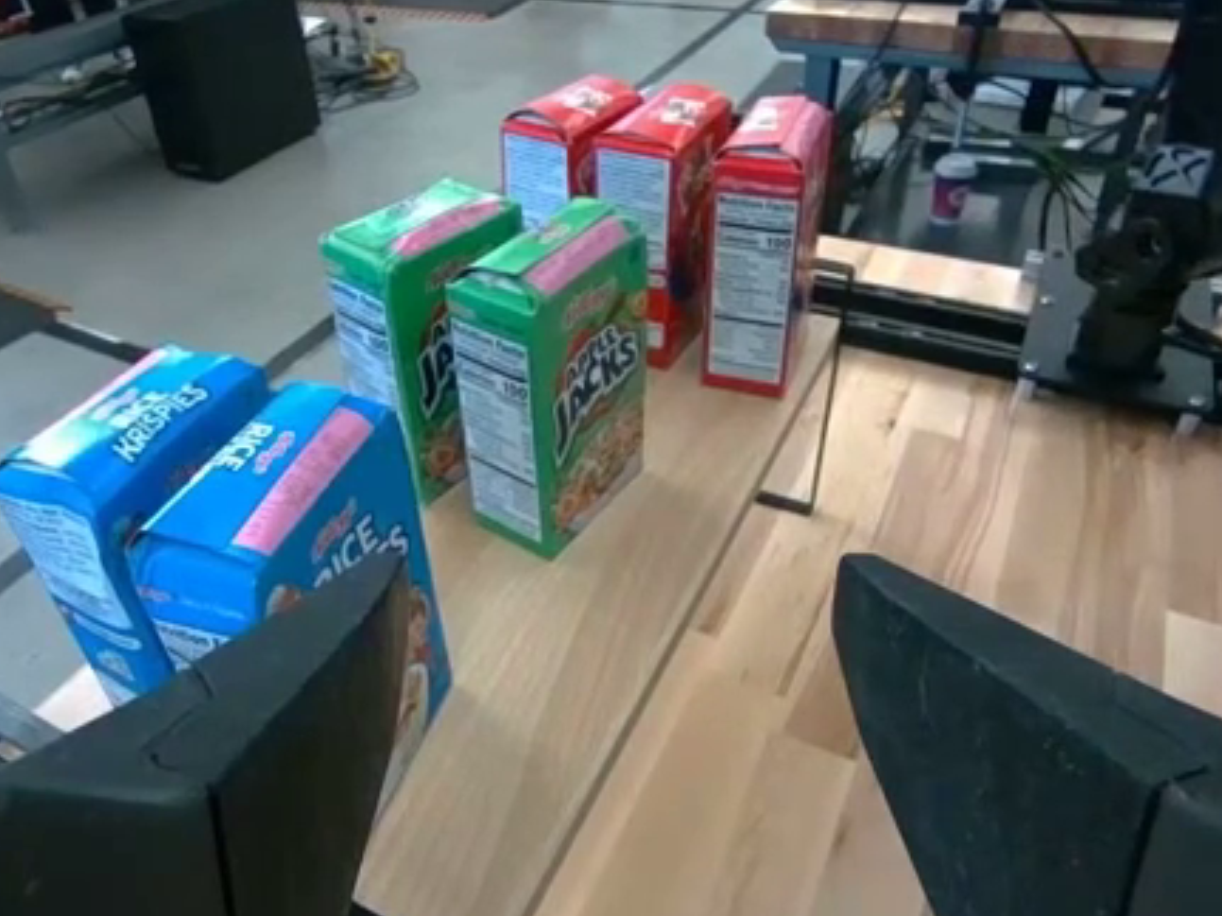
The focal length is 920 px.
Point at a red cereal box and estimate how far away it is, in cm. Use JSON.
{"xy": [775, 157], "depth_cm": 38.8}
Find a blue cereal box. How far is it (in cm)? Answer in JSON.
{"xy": [80, 486], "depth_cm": 23.8}
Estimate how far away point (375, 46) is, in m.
4.357
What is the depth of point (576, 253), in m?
0.328
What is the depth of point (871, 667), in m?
0.096
